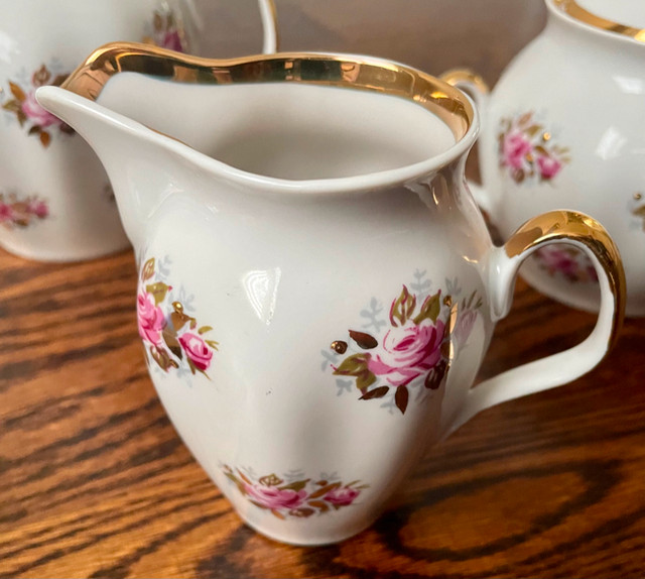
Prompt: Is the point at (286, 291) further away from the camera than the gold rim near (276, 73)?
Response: no

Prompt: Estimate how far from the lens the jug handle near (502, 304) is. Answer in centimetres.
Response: around 20.9 centimetres

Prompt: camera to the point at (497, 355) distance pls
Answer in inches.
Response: around 10.8 inches

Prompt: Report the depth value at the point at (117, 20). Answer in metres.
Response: around 0.260 metres

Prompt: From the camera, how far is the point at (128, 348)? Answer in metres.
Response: around 0.273 metres

